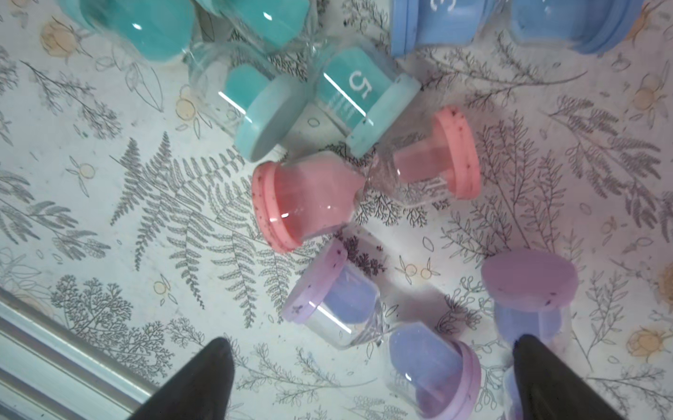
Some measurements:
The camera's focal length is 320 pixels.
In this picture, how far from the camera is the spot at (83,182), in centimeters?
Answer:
Around 19.8 centimeters
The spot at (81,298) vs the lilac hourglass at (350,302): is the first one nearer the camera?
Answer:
No
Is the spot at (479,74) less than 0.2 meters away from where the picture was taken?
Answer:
Yes
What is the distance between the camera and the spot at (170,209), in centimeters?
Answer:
Around 19.6 centimeters
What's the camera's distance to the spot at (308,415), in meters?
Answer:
Around 0.220 meters
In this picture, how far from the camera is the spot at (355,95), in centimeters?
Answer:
Around 13.0 centimeters
